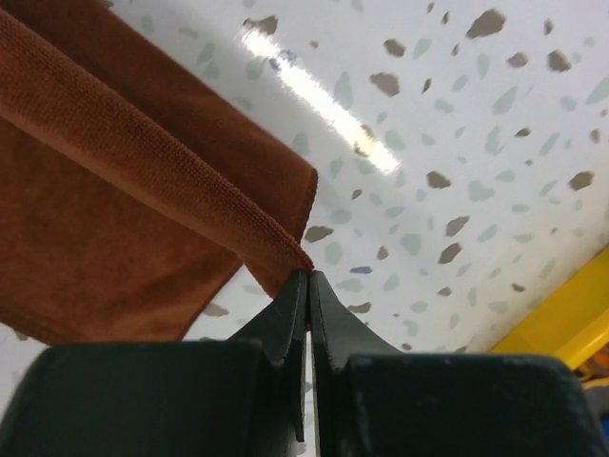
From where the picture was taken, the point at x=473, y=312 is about 31.4 centimeters away.
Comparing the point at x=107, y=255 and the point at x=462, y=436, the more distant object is the point at x=107, y=255.
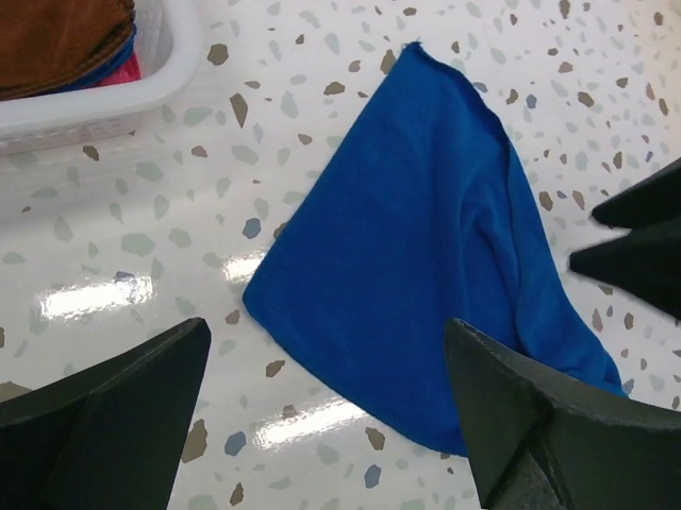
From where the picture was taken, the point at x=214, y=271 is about 28.3 centimeters away.
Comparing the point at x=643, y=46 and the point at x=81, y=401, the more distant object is the point at x=643, y=46.
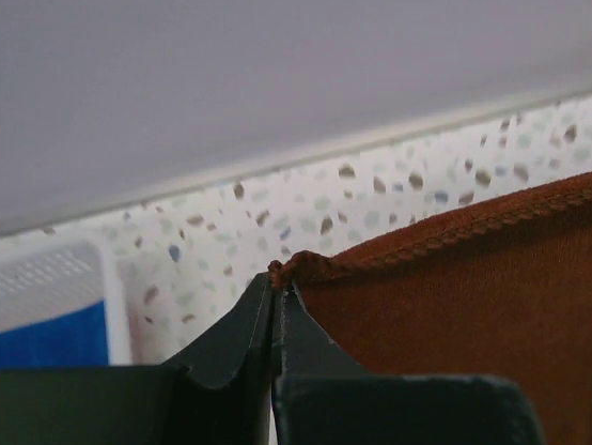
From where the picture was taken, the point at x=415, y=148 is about 47.7 centimeters away.
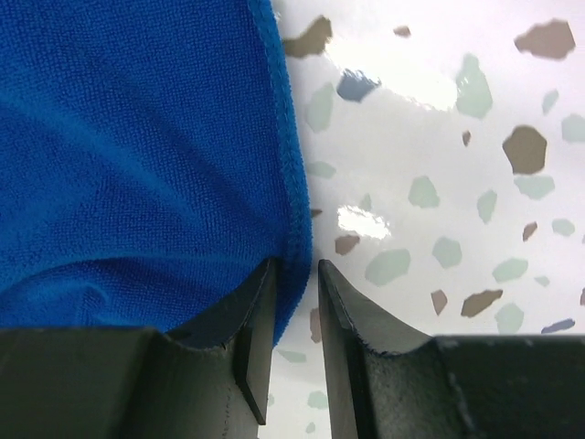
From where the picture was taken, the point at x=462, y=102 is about 12.9 centimeters away.
